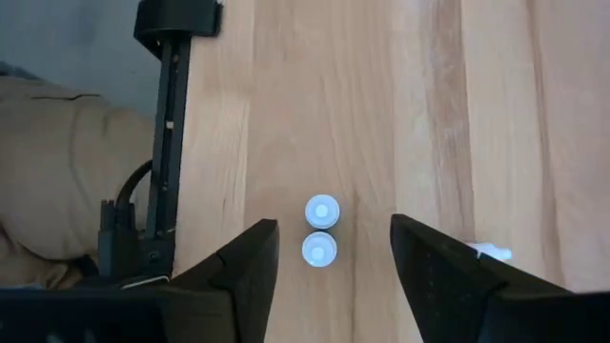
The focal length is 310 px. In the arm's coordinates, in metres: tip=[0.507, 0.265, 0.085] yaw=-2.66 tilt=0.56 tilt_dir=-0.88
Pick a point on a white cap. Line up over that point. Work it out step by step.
White cap: pixel (322, 212)
Where the gripper would land: (339, 226)
Gap right in the image: about -0.008 m
Gap up in the image: about 0.006 m
Image right, in the arm's axes = (cos(yaw), sin(yaw)) = (cos(-2.66), sin(-2.66)) = (-0.886, -0.463)
Image up, in the arm's axes = (-sin(yaw), cos(yaw)) = (0.463, -0.886)
Move = gap right * image right + gap up * image up = -0.008 * (-0.886, -0.463) + 0.006 * (0.463, -0.886) = (0.010, -0.002) m
New position = tip + move = (0.507, 0.265) + (0.010, -0.002) = (0.517, 0.263) m
Length of the move = sqrt(0.010^2 + (-0.002)^2) = 0.010 m
Lined up to begin with (within 0.02 m)? 0.010 < 0.02, so yes
